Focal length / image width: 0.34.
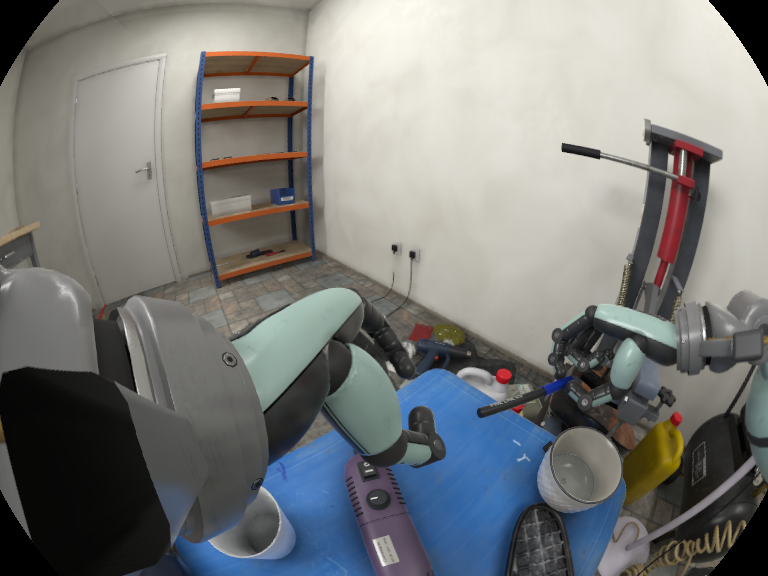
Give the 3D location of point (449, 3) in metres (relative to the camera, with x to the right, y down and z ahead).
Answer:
(0.331, -1.439, 0.721)

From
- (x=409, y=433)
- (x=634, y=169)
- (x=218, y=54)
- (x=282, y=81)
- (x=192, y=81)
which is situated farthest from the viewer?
(x=282, y=81)

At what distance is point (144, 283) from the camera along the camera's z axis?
5.272ft

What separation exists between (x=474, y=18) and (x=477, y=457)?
61.26 inches

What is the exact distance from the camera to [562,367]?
216 millimetres

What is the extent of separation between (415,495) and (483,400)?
0.598 feet

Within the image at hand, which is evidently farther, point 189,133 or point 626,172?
point 189,133

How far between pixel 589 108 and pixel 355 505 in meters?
1.205

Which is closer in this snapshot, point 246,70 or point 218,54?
point 218,54

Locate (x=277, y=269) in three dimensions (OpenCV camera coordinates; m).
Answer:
(-0.896, -0.156, 2.074)

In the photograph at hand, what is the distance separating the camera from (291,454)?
0.266m

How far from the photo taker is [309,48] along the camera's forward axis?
1664 mm

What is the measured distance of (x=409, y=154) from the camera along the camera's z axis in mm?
1297

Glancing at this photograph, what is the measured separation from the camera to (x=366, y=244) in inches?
72.04

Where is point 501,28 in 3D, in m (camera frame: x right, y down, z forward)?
(0.508, -1.121, 0.643)

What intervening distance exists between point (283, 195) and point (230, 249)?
0.698 metres

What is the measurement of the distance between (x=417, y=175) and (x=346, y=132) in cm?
76.2

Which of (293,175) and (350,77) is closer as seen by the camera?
(350,77)

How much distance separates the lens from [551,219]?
853 mm

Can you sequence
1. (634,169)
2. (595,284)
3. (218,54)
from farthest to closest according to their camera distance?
(218,54), (595,284), (634,169)

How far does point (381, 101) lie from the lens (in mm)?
1308

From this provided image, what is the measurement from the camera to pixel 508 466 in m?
0.248

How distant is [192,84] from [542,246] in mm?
2695
